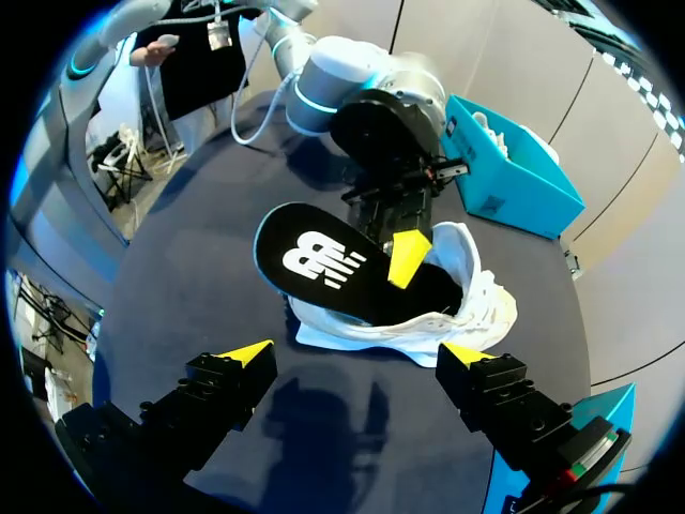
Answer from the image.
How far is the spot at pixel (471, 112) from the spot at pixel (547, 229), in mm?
388 mm
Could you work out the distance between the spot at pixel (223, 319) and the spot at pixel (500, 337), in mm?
342 mm
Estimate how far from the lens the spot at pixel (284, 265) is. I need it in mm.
118 mm
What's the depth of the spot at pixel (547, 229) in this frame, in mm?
394 mm
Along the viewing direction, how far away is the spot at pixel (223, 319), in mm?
239 mm
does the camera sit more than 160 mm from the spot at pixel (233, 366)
No
